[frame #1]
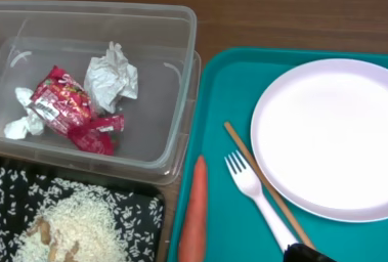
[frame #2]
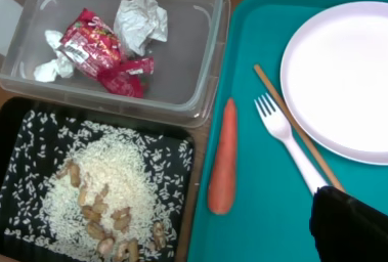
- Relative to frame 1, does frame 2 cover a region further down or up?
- Down.
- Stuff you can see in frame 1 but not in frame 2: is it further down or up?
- Up.
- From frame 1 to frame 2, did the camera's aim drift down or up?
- Down.
